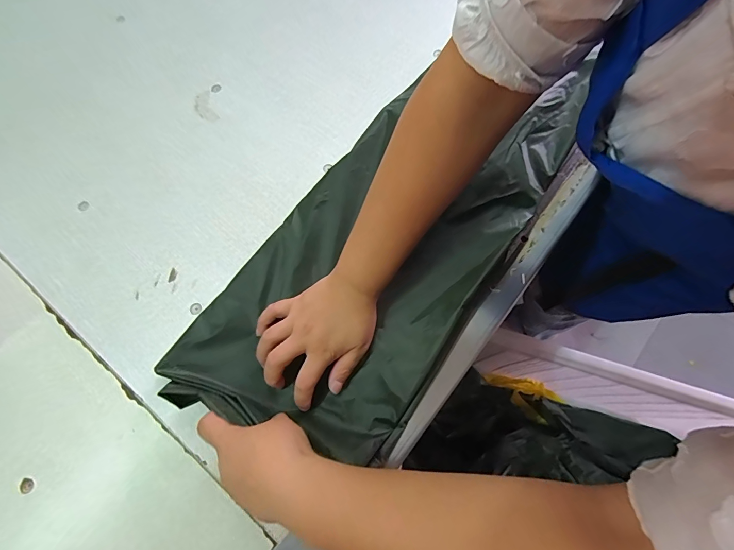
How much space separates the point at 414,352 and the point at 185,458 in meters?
0.267

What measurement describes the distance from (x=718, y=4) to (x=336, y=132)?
38.7 centimetres

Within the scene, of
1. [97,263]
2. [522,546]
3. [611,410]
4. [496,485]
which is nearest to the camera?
[522,546]

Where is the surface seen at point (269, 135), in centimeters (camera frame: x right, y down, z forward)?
(-13.5, -19.4, 48.9)

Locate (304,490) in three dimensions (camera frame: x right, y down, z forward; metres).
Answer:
(-0.042, 0.146, 0.238)

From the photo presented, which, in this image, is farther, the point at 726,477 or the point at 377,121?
the point at 377,121

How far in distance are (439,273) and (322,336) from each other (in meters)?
0.149

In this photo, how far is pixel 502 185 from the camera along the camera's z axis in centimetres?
40.6

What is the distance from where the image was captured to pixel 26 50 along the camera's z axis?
1.759 feet

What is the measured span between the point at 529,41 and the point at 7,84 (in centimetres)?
69.9

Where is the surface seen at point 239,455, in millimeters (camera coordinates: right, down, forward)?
(-100, 143, 278)

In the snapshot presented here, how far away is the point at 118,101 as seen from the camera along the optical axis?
1.634 feet

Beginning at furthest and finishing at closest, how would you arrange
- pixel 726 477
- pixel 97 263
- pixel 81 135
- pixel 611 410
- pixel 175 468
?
1. pixel 611 410
2. pixel 81 135
3. pixel 97 263
4. pixel 175 468
5. pixel 726 477

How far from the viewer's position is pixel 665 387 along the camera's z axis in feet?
2.659

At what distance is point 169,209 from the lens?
0.455 m

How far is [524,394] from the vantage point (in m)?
1.152

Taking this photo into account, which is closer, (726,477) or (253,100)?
(726,477)

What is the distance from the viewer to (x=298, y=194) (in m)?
0.458

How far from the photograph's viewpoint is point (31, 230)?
1.470 feet

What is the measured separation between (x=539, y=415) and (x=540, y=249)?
0.887m

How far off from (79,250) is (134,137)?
16.6 centimetres

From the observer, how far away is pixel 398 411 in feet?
1.226

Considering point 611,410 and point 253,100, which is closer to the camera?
point 253,100
